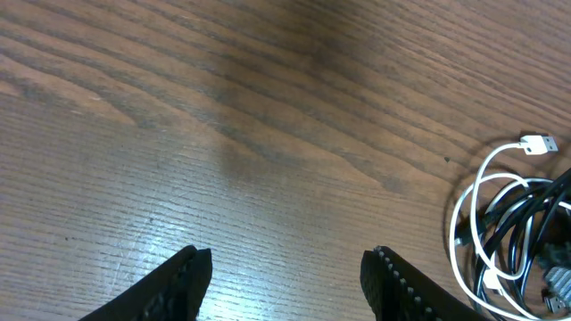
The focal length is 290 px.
Estimate how far the plug located at (538, 144) sits to the left or right of the gripper tips.
Answer: right by 187 mm
Could you estimate how far the plug located at (538, 144) is from the camera?
Answer: about 213 mm
